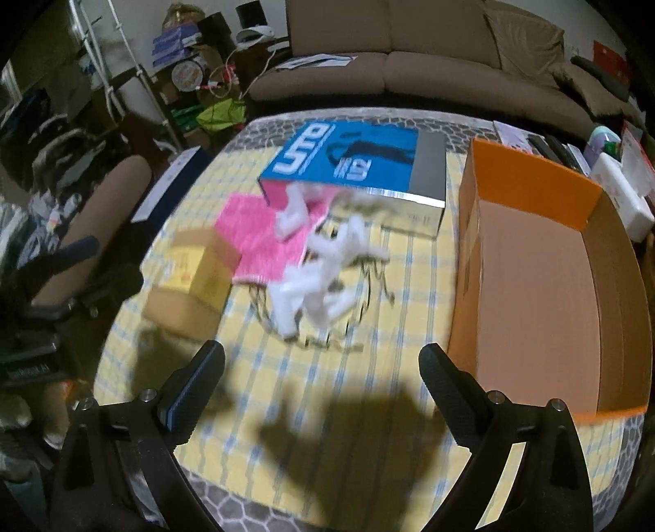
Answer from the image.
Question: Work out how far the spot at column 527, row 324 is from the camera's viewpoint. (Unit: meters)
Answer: About 0.201 m

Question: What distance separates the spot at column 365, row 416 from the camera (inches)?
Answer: About 7.6 in

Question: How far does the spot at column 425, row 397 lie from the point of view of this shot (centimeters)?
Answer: About 19.2 cm

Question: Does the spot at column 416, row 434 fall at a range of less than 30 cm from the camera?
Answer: Yes

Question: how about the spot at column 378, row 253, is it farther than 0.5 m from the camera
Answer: No

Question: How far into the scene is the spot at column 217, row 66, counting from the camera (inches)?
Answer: About 43.9 in

